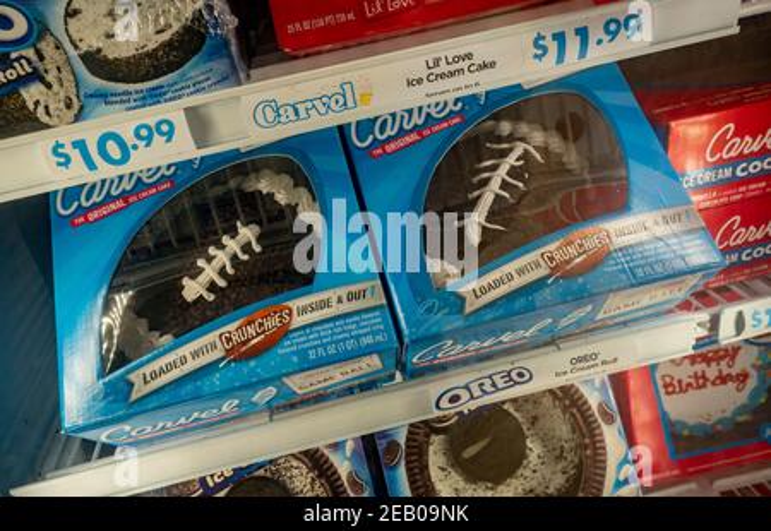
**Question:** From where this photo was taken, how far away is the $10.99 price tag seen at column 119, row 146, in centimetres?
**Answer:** Looks like 62.5 centimetres.

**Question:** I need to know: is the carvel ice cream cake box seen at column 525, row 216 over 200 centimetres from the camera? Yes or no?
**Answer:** No

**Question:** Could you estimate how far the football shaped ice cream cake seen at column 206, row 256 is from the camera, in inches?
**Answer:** It's about 28.2 inches away.

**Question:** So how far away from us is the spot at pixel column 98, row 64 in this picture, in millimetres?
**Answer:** I'd estimate 611 millimetres.

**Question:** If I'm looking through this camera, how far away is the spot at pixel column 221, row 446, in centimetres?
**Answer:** The camera is 70.7 centimetres from the spot at pixel column 221, row 446.

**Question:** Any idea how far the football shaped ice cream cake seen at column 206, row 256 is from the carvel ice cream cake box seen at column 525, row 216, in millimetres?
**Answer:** The distance is about 239 millimetres.

